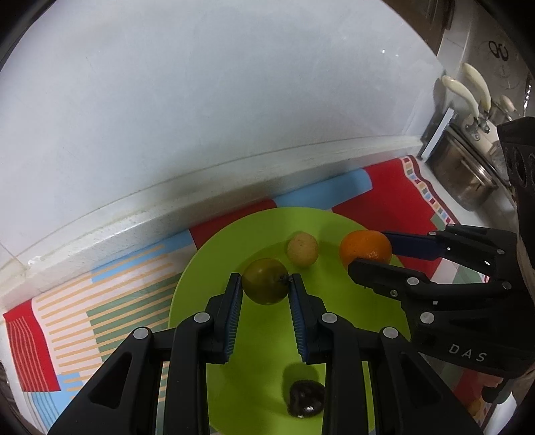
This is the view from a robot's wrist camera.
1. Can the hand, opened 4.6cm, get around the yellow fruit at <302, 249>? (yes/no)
yes
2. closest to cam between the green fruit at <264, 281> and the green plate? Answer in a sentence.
It looks like the green fruit is nearer.
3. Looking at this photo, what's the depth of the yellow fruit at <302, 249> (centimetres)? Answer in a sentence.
I'd say 16.6cm.
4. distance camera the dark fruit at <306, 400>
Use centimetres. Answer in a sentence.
I'd say 9.4cm.
